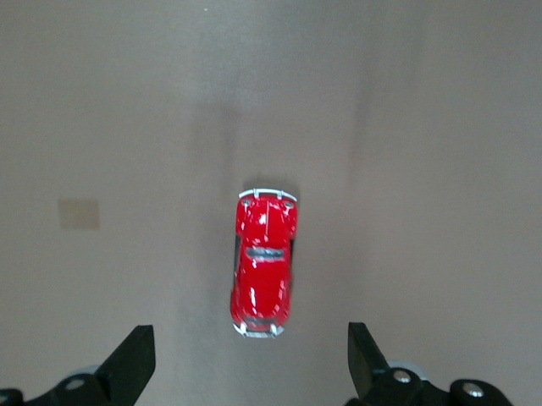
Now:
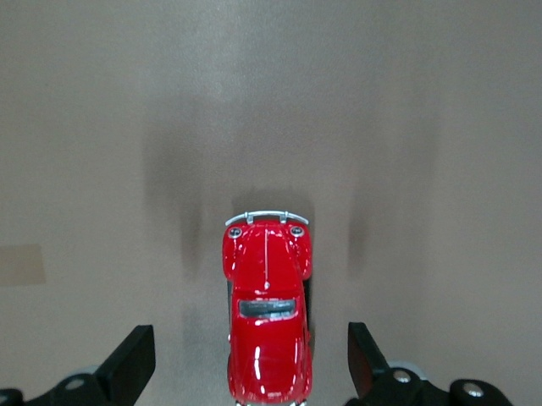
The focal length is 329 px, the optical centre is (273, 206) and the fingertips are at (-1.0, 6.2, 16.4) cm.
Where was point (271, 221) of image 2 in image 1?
[271, 196]
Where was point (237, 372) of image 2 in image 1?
[238, 298]
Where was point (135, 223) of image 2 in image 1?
[171, 191]
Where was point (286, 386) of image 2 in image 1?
[270, 310]
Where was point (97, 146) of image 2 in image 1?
[150, 133]
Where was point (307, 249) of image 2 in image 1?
[294, 218]
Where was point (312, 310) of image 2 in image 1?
[294, 264]
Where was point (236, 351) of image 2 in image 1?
[240, 283]
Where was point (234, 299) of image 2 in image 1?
[242, 247]
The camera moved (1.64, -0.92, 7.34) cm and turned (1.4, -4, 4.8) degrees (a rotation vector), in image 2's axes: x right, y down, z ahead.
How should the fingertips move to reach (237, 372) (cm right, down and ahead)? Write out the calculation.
In image 1: (238, 298)
Lens distortion: small
With the camera's turn undone = (238, 298) rotated by (-1.4, 4, -4.8) degrees = (269, 308)
Parallax in y = 308 - 372 = -64 px
Pixels from centre = 308 - 206 = 102 px
Depth = (focal length × move down - pixels from centre × move ahead) / parallax = (329 × (-0.92) - 102 × 7.34) / (-64) = (-302.68 - 748.68) / (-64) = -1051.36 / (-64) = 16.4 cm
Right of the camera = (x - centre x) × depth / focal length = (237 - 273) × 16.4 / 329 = -1.8 cm
Down from the camera = (y - centre y) × depth / focal length = (372 - 206) × 16.4 / 329 = 8.3 cm
From the fingertips = (right, down, depth) - fingertips = (-1.8, 8.3, 16.4) - (-1.0, 6.2, 16.4) = (-0.8, 2.1, 0.0) cm
If I closed now, would that point be between the fingertips? no
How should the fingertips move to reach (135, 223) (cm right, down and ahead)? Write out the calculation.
In image 1: (171, 191)
Lens distortion: small
With the camera's turn undone = (171, 191) rotated by (-1.4, 4, -4.8) degrees = (195, 207)
Parallax in x = 195 - 135 = 60 px
Pixels from centre = 195 - 273 = -78 px
Depth = (focal length × move right - pixels from centre × move ahead) / parallax = (329 × 1.64 - (-78) × 7.34) / 60 = (539.56 - (-572.52)) / 60 = 1112.08 / 60 = 18.5 cm
Right of the camera = (x - centre x) × depth / focal length = (135 - 273) × 18.5 / 329 = -7.8 cm
Down from the camera = (y - centre y) × depth / focal length = (223 - 206) × 18.5 / 329 = 1.0 cm
From the fingertips = (right, down, depth) - fingertips = (-7.8, 1.0, 18.5) - (-1.0, 6.2, 16.4) = (-6.8, -5.2, 2.1) cm
If I closed now, would that point be between the fingertips? no
